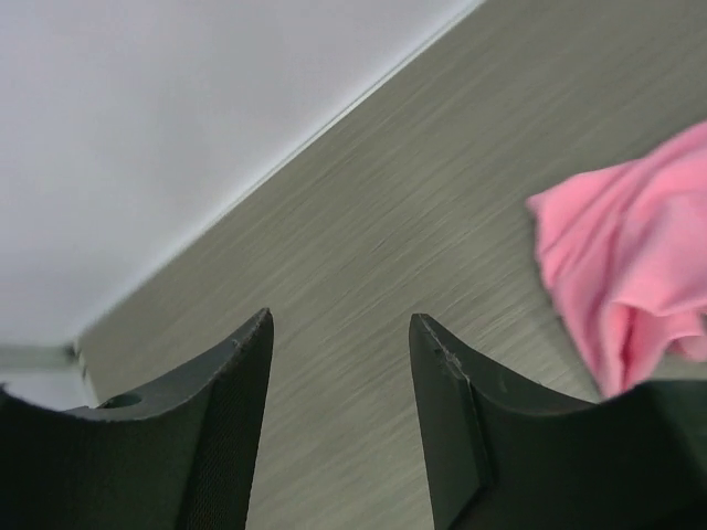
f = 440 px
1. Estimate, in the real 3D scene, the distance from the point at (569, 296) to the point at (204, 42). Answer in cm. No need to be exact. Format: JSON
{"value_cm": 40}
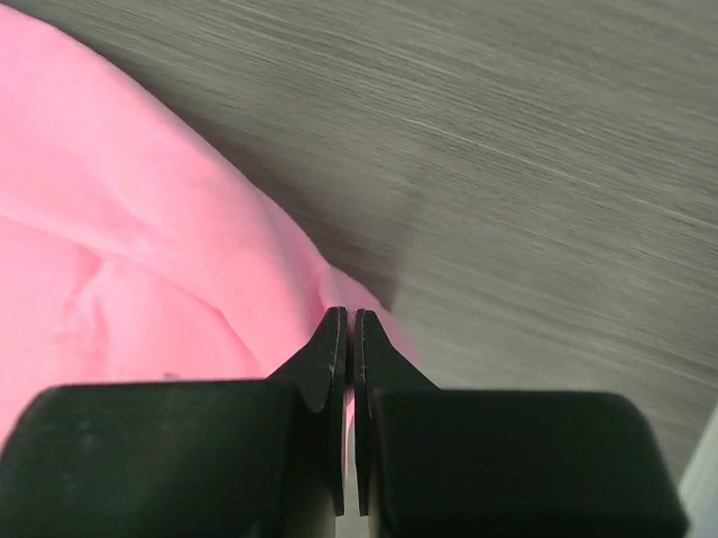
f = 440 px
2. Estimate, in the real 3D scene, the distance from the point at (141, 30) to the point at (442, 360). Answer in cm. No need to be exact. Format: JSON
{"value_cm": 26}
